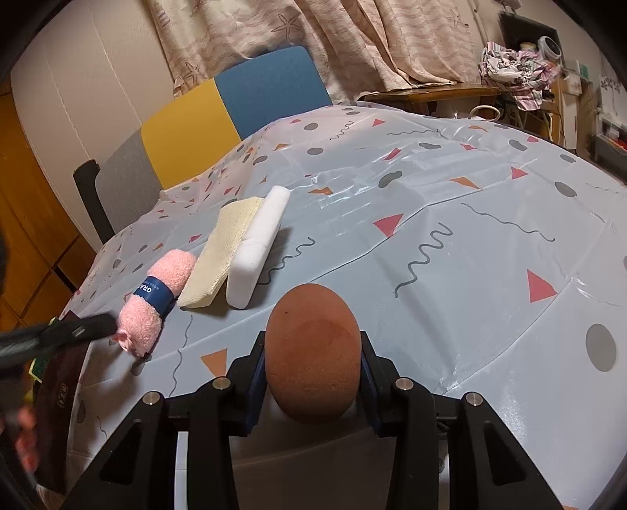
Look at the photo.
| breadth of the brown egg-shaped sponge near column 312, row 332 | 3.9 cm |
